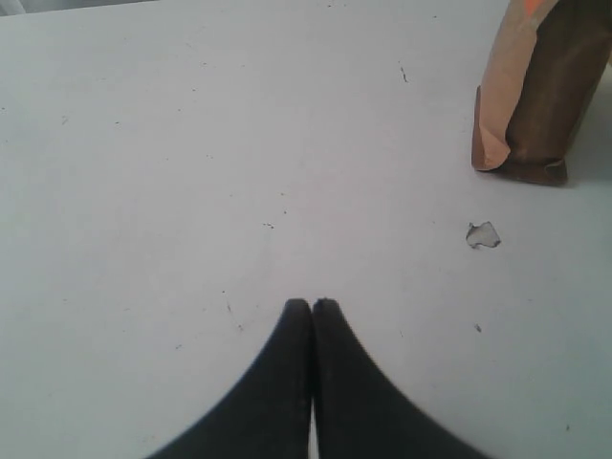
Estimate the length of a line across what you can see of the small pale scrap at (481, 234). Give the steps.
Real size ≈ 1.9 cm
Endpoints: (466, 235), (497, 234)
Size in pixels = √((497 − 466)² + (235 − 234)²) = 31 px
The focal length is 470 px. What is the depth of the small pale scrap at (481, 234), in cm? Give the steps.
Depth = focal length × real size ÷ size in pixels = 470 × 1.9 ÷ 31 = 28.8 cm
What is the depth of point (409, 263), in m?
0.283
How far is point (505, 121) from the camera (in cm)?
30.5
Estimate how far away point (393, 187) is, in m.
0.333
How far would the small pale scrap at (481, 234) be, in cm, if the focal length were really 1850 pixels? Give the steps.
Depth = focal length × real size ÷ size in pixels = 1850 × 1.9 ÷ 31 = 113.4 cm
